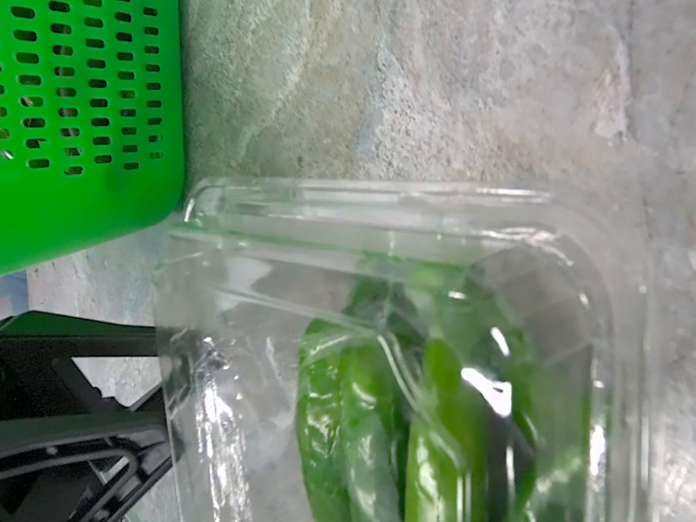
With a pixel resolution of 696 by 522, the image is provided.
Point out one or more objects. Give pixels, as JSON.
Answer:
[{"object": "container", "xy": [410, 244]}]

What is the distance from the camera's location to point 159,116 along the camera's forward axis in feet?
0.885

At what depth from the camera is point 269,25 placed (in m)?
0.224

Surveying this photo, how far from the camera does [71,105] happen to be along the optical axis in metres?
0.238

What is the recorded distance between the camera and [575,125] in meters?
0.130

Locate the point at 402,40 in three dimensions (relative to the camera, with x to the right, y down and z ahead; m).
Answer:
(0.018, -0.066, 0.171)

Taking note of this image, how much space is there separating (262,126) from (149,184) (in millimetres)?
68

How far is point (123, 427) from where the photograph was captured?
17.5cm

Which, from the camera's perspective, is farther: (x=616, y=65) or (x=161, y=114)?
(x=161, y=114)

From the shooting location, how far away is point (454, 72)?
0.515 feet

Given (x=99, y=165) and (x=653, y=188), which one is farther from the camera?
(x=99, y=165)

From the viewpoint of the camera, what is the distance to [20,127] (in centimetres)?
22.6

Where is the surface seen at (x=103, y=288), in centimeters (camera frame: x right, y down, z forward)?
(-16.5, 1.8, 41.7)

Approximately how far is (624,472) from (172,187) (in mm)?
234

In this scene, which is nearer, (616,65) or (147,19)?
(616,65)

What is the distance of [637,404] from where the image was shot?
12.6 centimetres

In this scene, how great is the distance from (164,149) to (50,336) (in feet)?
0.307

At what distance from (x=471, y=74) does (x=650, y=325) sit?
8.3 centimetres
